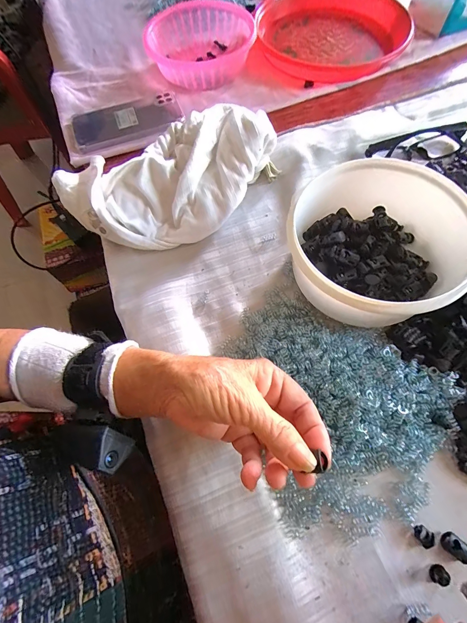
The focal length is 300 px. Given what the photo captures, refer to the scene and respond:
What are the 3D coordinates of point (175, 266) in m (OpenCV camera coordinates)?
(-0.071, -0.055, 0.359)

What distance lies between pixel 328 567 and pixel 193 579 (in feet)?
0.36

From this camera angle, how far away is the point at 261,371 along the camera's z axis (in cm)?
22.8

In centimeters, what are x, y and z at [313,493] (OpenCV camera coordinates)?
(6.8, 15.4, 25.8)

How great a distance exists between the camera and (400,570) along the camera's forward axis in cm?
24.2

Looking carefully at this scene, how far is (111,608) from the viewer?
9.42 inches

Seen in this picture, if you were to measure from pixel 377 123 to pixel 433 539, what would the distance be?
48.0 centimetres

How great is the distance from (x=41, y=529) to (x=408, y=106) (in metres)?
0.66

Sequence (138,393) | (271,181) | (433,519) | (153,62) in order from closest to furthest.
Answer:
(138,393)
(433,519)
(271,181)
(153,62)

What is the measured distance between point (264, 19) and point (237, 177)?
436mm

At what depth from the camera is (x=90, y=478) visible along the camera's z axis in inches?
11.41

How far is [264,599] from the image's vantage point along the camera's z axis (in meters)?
0.23

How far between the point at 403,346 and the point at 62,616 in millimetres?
342

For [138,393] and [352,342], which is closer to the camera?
[138,393]

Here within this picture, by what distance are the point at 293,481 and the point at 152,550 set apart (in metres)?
0.17

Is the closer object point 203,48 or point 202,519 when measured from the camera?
point 202,519

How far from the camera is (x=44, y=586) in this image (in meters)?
0.20

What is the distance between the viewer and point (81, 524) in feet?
0.83

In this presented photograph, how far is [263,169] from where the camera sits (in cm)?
38.7

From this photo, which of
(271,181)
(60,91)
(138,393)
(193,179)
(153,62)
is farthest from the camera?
(153,62)

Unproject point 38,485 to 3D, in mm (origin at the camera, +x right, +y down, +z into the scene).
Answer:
(-153, 136, 234)

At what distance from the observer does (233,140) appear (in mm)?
345
